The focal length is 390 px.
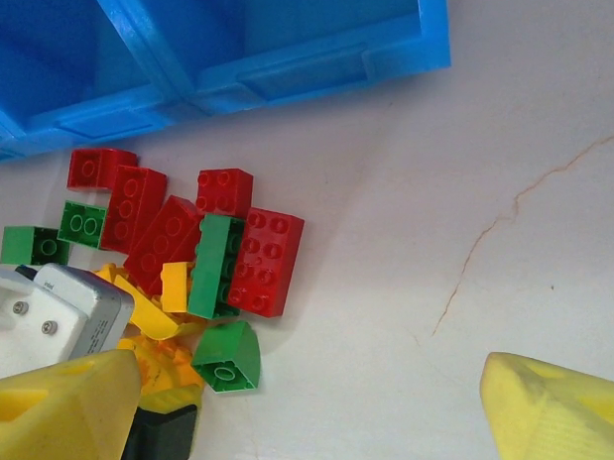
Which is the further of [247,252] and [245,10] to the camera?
[245,10]

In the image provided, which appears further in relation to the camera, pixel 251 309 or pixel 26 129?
pixel 26 129

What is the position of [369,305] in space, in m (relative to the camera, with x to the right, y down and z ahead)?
(0.037, 0.045, 0.231)

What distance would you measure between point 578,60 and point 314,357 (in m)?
0.22

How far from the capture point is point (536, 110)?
210 mm

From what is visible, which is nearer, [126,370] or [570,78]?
[126,370]

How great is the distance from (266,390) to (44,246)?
0.716ft

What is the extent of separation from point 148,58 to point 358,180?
5.48 inches

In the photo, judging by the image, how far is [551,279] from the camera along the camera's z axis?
198 mm

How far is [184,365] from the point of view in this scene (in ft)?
0.85

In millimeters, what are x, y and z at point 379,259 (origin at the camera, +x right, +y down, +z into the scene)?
(43, 17, 232)

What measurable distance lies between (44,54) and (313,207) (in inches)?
9.73

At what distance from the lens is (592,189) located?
196 millimetres

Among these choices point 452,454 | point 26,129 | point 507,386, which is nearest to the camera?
point 507,386

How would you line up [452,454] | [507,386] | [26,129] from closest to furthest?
[507,386] < [452,454] < [26,129]

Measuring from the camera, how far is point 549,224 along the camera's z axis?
201 millimetres

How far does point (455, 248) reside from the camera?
0.711ft

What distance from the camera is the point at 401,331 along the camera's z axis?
0.22 meters

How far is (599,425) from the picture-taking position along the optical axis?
0.201ft

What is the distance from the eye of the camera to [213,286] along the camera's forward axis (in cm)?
23.6

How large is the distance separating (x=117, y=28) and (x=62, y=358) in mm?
165

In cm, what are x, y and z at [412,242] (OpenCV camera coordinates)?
(6.1, 0.7, 22.6)

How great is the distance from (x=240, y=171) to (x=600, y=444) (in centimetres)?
22.6
